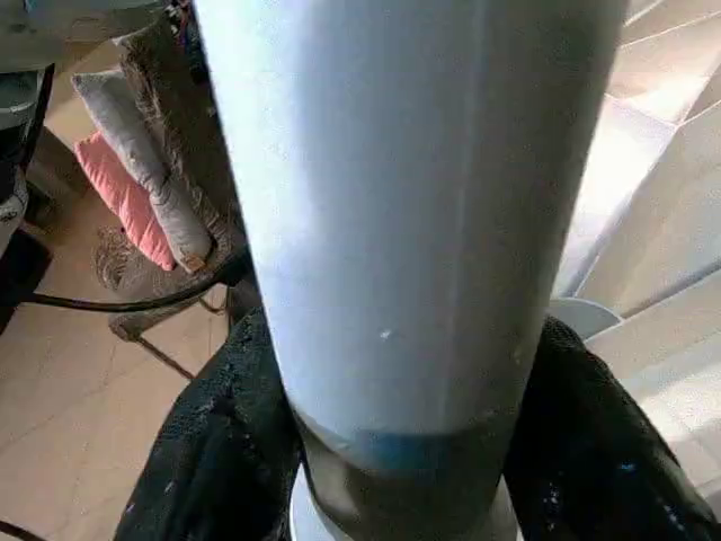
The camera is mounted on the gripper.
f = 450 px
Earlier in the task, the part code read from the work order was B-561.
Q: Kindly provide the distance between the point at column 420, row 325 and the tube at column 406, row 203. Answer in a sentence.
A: It's about 16 millimetres.
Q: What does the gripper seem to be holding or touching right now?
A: It seems to be gripping a smooth, pale grey-white cylinder.
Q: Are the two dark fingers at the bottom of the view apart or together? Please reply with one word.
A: Apart
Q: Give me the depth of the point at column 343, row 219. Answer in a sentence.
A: Its depth is about 50 millimetres.
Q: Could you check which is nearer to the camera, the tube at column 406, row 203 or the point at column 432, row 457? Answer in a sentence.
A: The tube at column 406, row 203 is closer.
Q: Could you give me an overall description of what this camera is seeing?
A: A smooth, pale grey-white cylinder fills the middle of the view, with a dark gripper finger on either side of it. Behind it on the left are a tiled floor, a black cable and a brown seat with pink and grey cushions. Pale, brightly lit surfaces fill the right side.
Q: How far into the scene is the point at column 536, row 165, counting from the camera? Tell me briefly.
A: About 47 millimetres from the camera.
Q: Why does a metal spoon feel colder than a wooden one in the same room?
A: Metal conducts heat away from your hand faster than wood does.
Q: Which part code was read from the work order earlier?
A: B-561
